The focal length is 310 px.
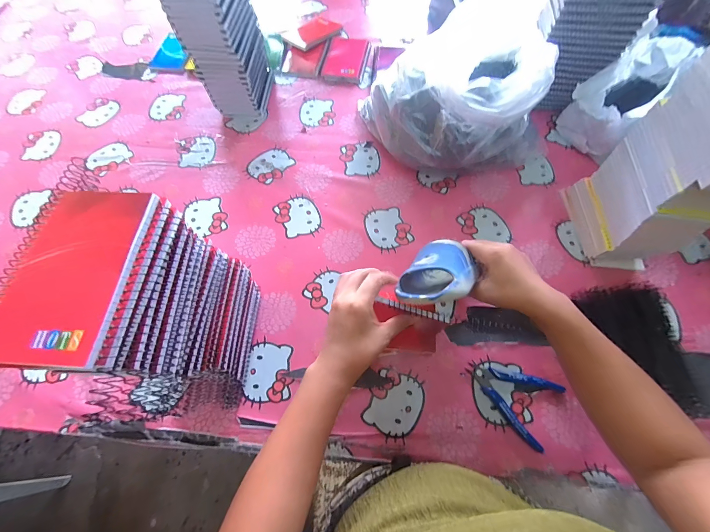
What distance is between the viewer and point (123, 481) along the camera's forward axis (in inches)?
44.35

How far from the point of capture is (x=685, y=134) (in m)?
0.346

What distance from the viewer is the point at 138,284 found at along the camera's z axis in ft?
0.731

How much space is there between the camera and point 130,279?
0.220 metres

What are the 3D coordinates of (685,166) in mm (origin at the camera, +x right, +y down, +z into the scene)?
(369, -111, 342)

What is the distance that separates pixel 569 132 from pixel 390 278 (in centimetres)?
50.5

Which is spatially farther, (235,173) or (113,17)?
(113,17)

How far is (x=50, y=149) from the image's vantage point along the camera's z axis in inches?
24.33

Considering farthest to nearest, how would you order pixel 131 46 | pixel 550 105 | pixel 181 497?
1. pixel 181 497
2. pixel 131 46
3. pixel 550 105

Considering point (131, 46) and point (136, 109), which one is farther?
point (131, 46)

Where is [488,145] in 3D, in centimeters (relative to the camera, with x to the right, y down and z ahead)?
(21.7, -19.5, 49.7)

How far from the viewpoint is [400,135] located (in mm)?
507

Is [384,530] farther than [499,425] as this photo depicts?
No

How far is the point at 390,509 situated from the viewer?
0.270 metres

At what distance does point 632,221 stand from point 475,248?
0.226 m

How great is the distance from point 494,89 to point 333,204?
288 millimetres

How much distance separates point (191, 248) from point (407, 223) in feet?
1.134

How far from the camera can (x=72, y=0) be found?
0.831 metres

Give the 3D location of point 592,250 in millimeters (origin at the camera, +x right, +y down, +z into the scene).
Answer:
(364, -24, 470)

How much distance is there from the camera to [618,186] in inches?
16.99

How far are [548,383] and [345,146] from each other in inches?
20.15

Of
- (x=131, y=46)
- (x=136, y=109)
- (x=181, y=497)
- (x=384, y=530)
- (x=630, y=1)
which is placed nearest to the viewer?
(x=384, y=530)

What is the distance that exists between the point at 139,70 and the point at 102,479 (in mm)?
1360
